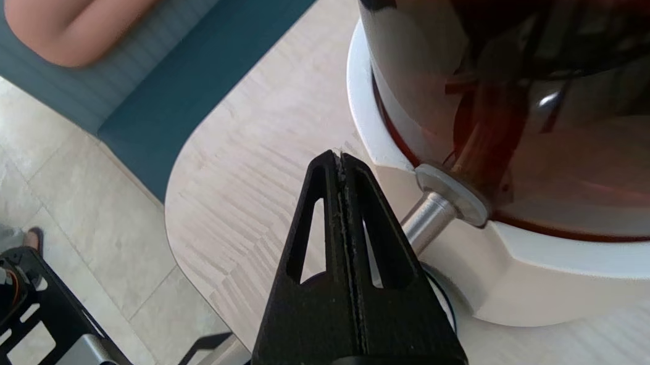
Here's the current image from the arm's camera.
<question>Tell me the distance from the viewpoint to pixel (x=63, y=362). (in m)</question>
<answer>0.49 meters</answer>
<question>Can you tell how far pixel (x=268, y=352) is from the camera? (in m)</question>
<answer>0.07 meters</answer>
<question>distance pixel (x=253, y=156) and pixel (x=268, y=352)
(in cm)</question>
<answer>44 centimeters</answer>
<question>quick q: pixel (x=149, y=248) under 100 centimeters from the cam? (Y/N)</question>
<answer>N</answer>
